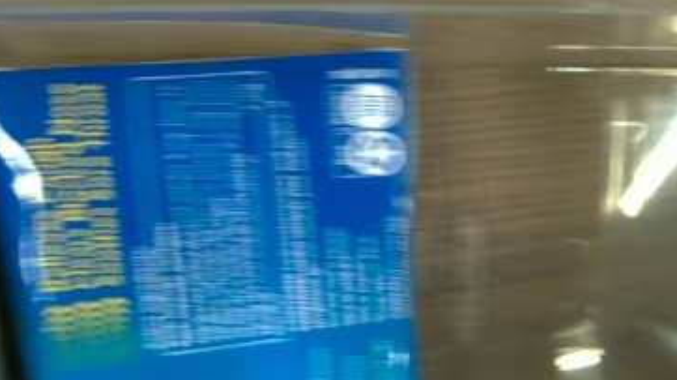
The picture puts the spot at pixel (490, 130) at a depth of 160 millimeters.
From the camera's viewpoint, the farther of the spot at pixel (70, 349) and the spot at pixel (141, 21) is the spot at pixel (141, 21).
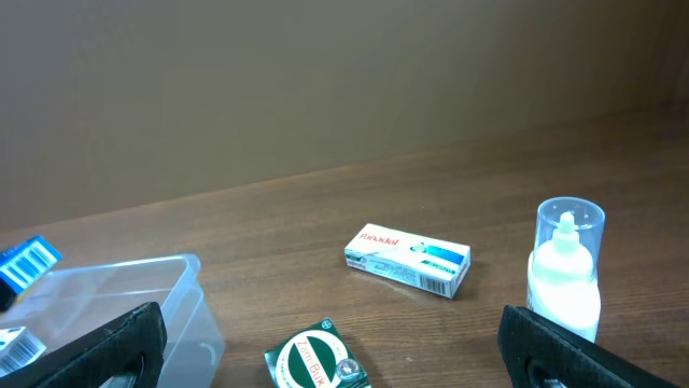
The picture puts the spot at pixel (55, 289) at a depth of 346 millimeters.
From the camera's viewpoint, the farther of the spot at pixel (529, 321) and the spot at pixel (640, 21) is the spot at pixel (640, 21).
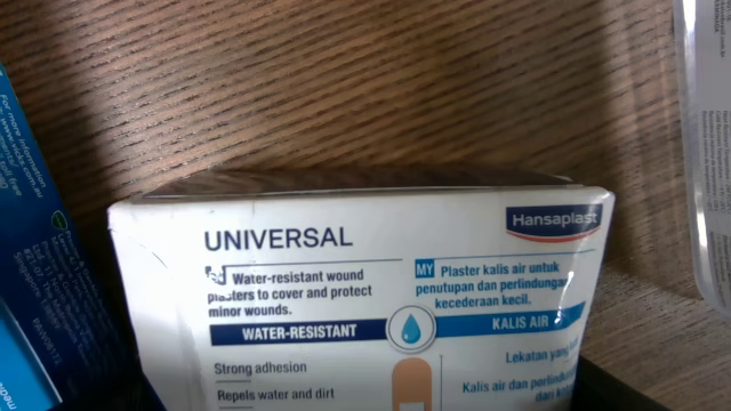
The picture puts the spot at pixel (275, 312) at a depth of 58 millimeters.
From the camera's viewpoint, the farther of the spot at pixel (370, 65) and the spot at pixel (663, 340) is the spot at pixel (663, 340).
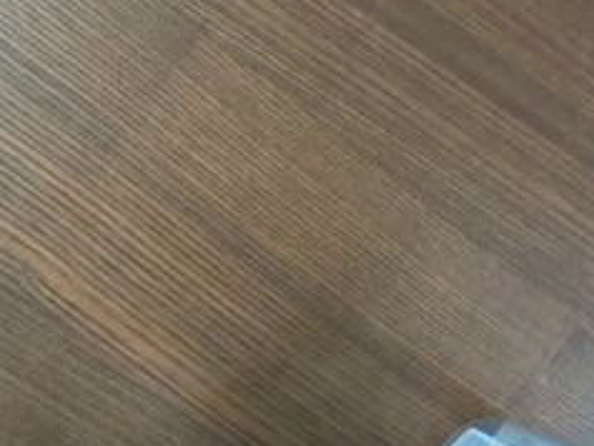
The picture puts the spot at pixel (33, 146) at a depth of 245 millimeters.
